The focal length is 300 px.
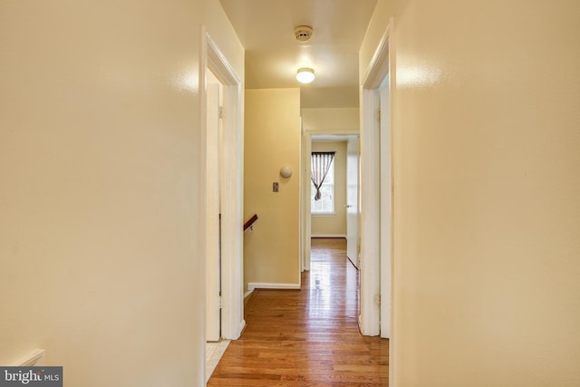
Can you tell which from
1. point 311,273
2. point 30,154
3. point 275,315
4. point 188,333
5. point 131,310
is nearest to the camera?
point 30,154

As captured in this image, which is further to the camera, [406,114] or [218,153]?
[218,153]

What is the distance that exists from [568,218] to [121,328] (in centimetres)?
114

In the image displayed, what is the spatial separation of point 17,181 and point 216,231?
6.03ft

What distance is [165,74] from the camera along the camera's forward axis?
46.5 inches

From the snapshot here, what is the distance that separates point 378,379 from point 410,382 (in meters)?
0.71

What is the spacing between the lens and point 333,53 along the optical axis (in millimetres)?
2740

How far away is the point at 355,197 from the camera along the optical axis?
4.89 m

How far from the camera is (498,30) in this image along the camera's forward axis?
2.24 feet

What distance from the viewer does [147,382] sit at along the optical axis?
1.07 m

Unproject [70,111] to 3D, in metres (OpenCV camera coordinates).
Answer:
(-0.52, -0.20, 0.71)

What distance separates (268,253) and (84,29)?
3.24 m

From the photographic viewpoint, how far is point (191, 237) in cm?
146

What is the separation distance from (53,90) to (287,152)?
3.09m

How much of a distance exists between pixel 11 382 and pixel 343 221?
793cm

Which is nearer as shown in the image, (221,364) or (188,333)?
(188,333)

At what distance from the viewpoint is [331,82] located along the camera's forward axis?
3459 mm

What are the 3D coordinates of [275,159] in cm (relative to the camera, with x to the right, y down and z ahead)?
(-19, -43, 371)

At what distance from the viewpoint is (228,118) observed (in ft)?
8.11

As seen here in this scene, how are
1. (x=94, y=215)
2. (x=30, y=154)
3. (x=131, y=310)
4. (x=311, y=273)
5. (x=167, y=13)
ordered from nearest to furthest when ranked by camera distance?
(x=30, y=154)
(x=94, y=215)
(x=131, y=310)
(x=167, y=13)
(x=311, y=273)

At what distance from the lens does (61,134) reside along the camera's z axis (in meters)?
0.69

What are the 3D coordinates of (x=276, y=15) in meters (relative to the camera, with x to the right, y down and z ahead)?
(-0.09, -1.26, 2.12)

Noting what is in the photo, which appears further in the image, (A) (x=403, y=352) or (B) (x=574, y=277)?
(A) (x=403, y=352)
